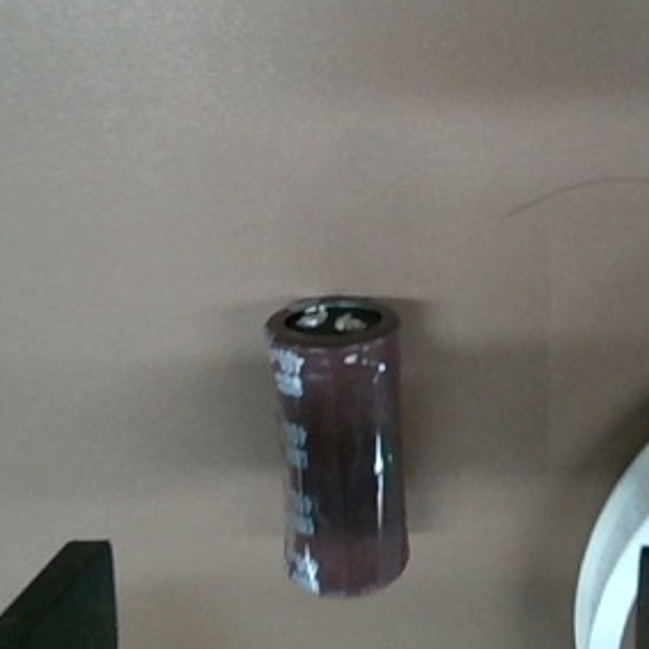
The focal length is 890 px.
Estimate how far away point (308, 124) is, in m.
0.20
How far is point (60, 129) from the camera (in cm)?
19.6
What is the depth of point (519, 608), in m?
0.23
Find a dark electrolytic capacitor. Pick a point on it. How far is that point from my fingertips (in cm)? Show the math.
Where the fingertips would meet: pixel (375, 593), depth ≈ 16.4 cm
Dark electrolytic capacitor: pixel (338, 443), depth ≈ 18.6 cm
Ahead = object depth - fingertip depth = 18.6 - 16.4 = 2.2 cm
Right of the fingertips ≈ -0.9 cm
Down from the fingertips ≈ -2.3 cm
Straight-line distance = √(ahead² + right² + down²) = √(2.2² + (-0.9)² + (-2.3)²) = 3.3 cm
